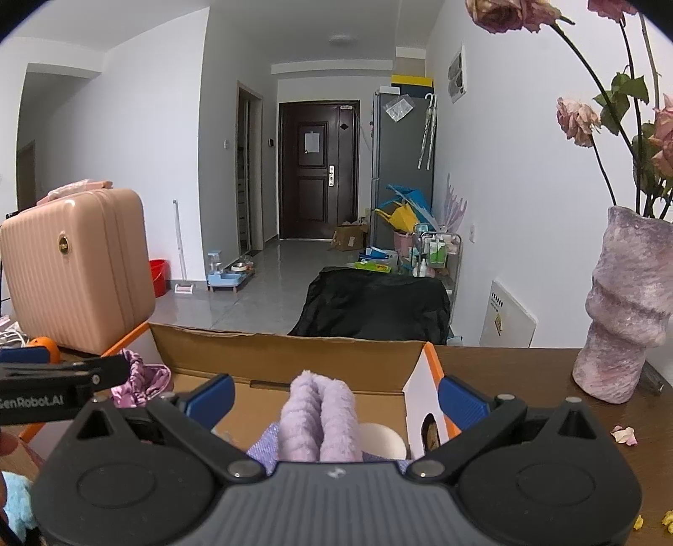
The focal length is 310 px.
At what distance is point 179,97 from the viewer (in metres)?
2.026

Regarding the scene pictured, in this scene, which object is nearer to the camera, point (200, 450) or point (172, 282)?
point (200, 450)

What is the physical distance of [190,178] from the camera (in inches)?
91.98

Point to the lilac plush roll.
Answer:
[322, 420]

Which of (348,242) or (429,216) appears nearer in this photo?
(429,216)

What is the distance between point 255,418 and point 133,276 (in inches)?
11.50

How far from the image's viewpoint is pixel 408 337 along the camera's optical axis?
107.2 cm

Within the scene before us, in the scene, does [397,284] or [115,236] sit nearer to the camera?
[115,236]

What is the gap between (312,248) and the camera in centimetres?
420.6

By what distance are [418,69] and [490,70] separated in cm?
217.2

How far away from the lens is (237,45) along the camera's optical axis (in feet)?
7.732

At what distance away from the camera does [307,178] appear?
172.65 inches

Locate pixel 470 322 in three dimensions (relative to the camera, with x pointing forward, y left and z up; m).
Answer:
(1.560, -0.702, -0.101)

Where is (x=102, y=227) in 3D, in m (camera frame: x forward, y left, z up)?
(0.318, 0.311, 0.100)

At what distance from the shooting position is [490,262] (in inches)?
51.96

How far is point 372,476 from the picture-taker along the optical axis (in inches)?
2.12

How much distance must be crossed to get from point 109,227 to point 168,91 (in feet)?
8.929

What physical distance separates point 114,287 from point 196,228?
245.3 centimetres
